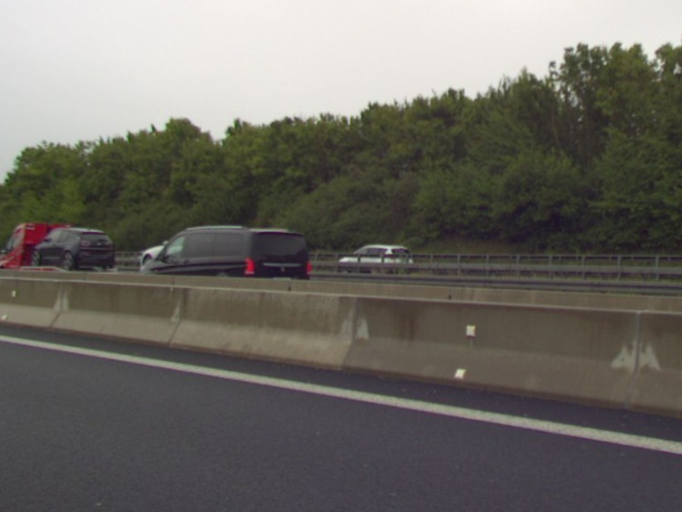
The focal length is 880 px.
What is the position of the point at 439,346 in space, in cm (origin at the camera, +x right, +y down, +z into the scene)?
(101, 88, 880)

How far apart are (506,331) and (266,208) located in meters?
64.6

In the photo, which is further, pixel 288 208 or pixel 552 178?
pixel 288 208

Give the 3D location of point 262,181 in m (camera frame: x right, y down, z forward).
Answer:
(-6.58, -6.34, 76.79)

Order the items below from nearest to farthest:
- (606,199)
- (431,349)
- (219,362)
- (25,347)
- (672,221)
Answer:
(431,349) < (219,362) < (25,347) < (672,221) < (606,199)

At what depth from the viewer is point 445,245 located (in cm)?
5813

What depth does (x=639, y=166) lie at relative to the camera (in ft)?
150

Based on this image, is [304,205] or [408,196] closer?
[408,196]

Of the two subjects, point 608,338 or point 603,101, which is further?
point 603,101

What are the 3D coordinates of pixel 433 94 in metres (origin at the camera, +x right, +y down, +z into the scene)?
(7.64, -12.89, 71.08)

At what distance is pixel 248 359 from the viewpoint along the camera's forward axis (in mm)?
10936

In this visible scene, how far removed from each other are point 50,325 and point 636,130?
4366 cm

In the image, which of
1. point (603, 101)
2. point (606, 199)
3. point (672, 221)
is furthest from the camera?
point (603, 101)

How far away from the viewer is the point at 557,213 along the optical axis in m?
48.7

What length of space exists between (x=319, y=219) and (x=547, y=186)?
886 inches

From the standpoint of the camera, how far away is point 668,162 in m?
45.9

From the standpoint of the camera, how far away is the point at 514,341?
818 centimetres

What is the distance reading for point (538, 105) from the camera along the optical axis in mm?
55365

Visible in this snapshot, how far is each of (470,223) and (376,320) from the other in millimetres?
45939

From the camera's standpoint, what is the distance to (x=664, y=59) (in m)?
50.0

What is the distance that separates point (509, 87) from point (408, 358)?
54.9 m

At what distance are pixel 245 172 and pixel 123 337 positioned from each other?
65678 mm

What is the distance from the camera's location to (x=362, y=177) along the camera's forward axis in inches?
2635
